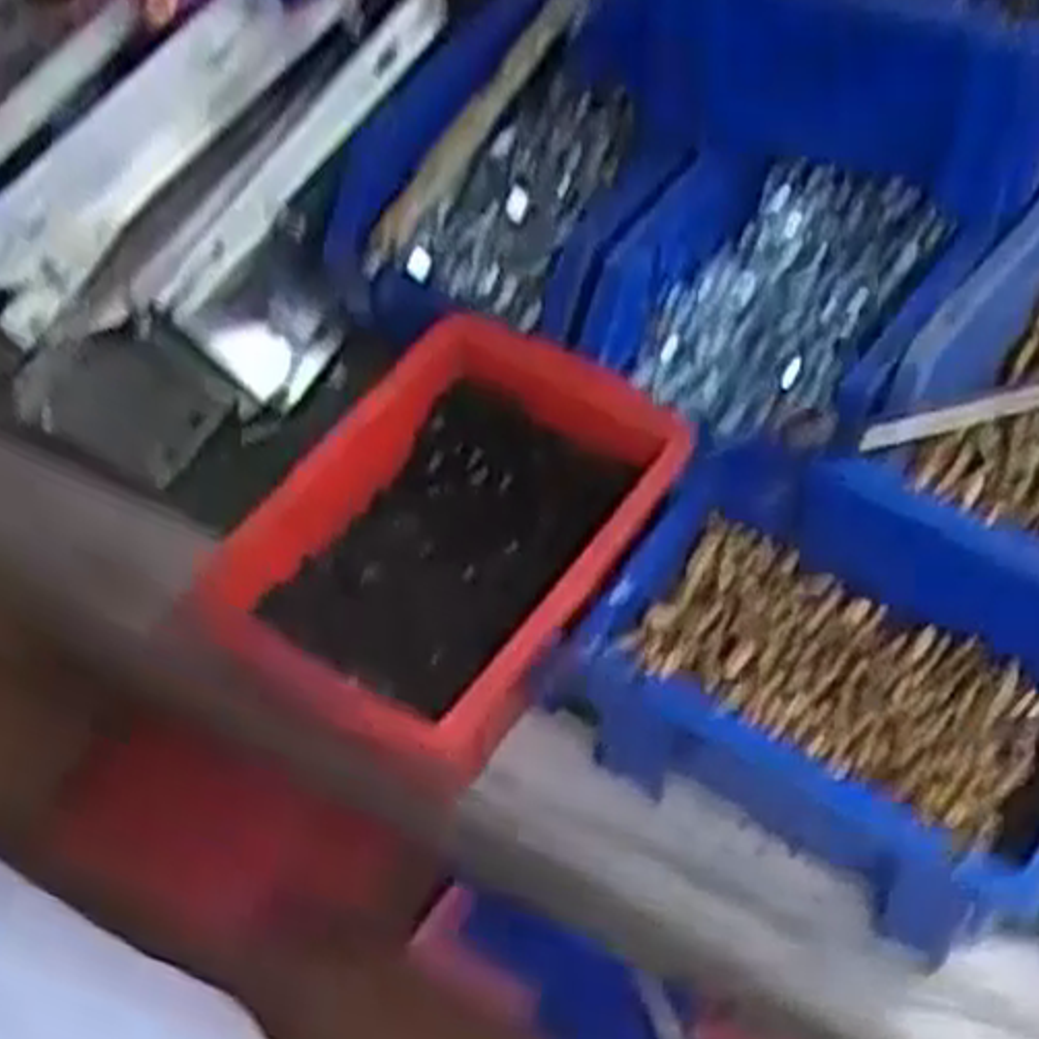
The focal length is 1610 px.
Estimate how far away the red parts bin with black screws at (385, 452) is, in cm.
50.7
